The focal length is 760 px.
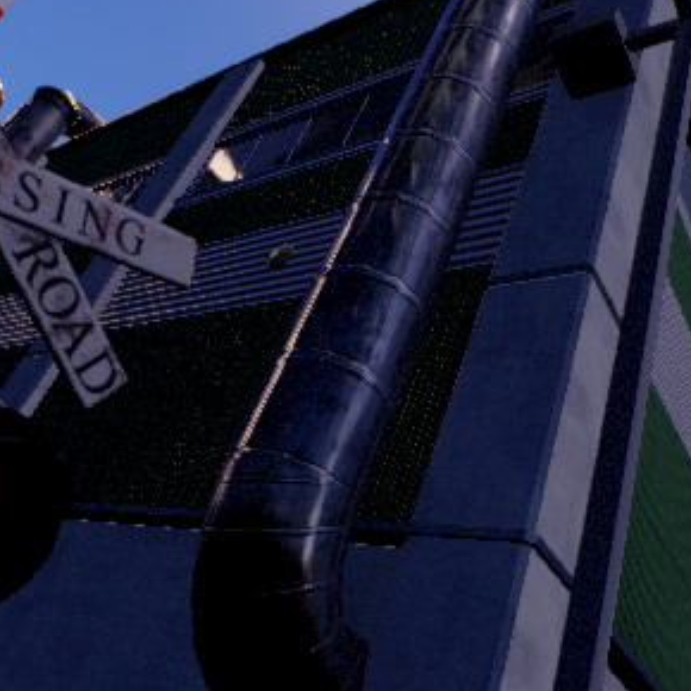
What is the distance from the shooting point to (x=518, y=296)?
6.54 m

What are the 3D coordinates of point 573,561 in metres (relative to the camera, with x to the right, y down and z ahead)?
(1.65, 1.56, 5.48)

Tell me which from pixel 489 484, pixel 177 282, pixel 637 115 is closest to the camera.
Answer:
pixel 177 282

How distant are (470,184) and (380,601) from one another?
3607 millimetres

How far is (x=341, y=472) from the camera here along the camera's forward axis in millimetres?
4977

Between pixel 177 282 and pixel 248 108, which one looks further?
pixel 248 108

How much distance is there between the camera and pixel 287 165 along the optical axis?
38.0ft

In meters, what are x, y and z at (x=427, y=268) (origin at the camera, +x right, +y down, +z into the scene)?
(0.65, -0.61, 6.01)

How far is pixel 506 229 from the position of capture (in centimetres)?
724

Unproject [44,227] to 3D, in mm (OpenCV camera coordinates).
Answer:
(-1253, -493, 3202)

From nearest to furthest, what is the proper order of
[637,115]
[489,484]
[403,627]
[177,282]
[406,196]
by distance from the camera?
[177,282], [403,627], [489,484], [406,196], [637,115]

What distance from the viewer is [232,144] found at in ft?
45.2

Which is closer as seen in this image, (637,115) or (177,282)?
(177,282)

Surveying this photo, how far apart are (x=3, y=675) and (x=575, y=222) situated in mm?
6886

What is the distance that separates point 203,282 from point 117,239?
7.16 m

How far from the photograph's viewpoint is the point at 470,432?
5.84 metres

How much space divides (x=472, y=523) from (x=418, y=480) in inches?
34.9

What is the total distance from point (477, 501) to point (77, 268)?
1043cm

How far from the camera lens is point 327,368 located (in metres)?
5.26

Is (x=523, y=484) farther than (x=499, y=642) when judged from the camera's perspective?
Yes

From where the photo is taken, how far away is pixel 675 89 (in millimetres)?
6175

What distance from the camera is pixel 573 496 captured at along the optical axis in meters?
5.58

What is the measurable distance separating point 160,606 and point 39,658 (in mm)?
1491
